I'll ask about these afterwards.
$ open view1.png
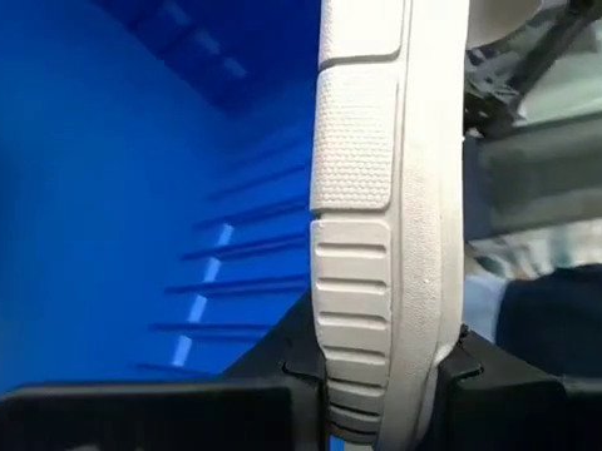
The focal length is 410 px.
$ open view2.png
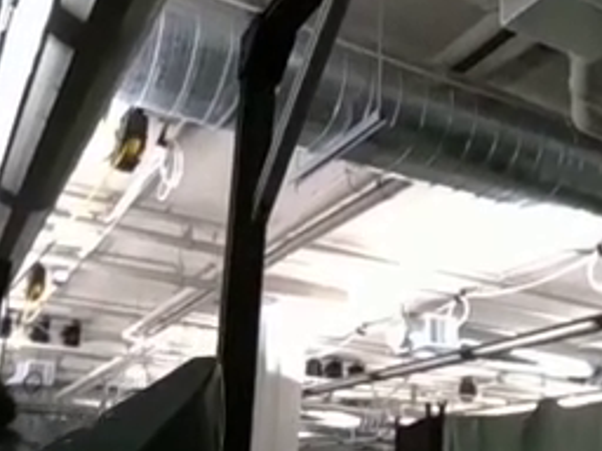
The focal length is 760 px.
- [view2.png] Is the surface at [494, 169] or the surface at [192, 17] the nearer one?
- The surface at [192, 17]
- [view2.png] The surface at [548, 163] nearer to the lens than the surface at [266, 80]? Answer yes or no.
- No
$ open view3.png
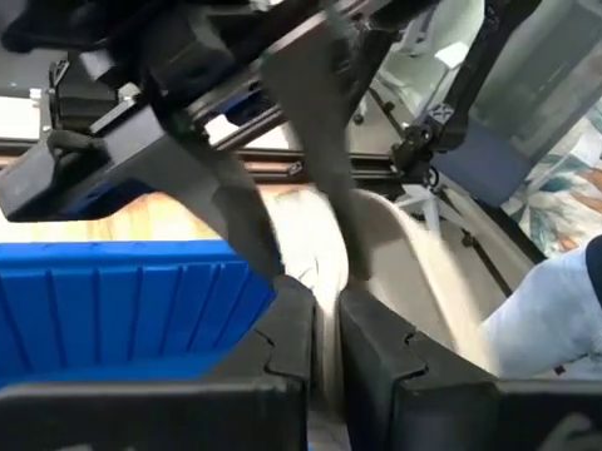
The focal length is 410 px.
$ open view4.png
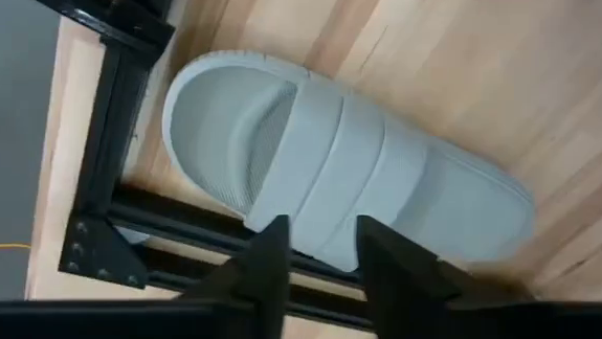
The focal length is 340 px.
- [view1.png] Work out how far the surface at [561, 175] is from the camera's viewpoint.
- Roughly 70.8 inches
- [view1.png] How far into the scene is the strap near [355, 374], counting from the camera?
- Roughly 2.6 inches
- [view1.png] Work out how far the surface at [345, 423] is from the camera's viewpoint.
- Roughly 2.8 inches
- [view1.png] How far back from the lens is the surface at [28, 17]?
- Roughly 12.2 inches
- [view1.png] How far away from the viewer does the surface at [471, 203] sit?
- Roughly 72.1 inches
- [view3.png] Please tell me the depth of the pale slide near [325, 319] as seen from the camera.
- Roughly 3.6 inches
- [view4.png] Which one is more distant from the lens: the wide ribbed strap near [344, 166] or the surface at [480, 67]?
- The surface at [480, 67]
